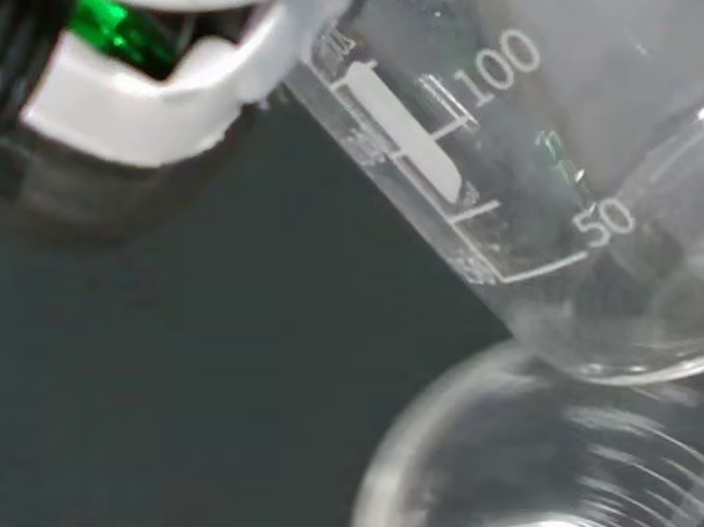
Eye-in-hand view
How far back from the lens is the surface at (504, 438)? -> 26 centimeters
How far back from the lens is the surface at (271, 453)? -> 26 centimeters
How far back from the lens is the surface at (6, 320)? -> 28 centimeters
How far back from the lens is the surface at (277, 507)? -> 25 centimeters
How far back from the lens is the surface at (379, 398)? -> 26 centimeters
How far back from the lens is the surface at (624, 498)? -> 25 centimeters
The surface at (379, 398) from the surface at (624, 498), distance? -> 6 centimeters
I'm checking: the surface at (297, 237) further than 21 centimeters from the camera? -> yes
